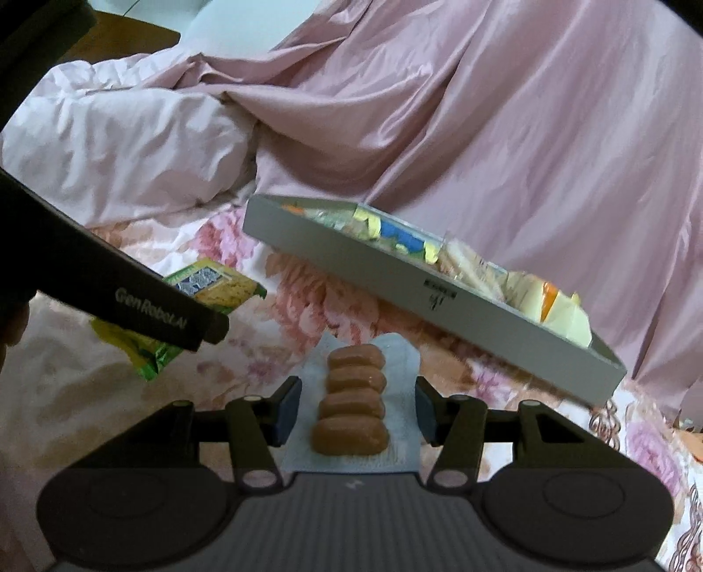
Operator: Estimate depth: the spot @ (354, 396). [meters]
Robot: 0.127 m
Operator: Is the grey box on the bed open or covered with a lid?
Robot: The grey box is open at the top.
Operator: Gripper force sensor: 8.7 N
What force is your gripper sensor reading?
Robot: The gripper force sensor reads 8.7 N.
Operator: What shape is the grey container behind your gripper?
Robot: It is a long, shallow rectangular box.
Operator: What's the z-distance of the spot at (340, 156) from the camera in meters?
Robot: 0.451 m
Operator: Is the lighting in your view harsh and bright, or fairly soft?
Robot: The lighting is fairly soft, with no harsh glare on the scene.
